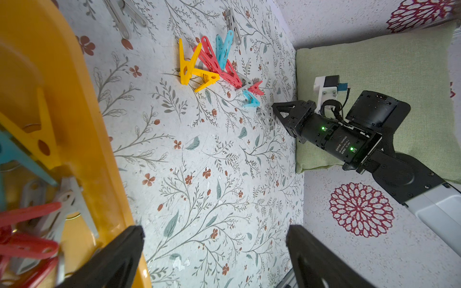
so is the grey peg at (266, 117) left of the tool tip or what no
The grey peg at (266, 117) — how far ahead of the fingertips along the approach axis? Report lengths in inches. Round it. Write numbers in words. thirteen inches
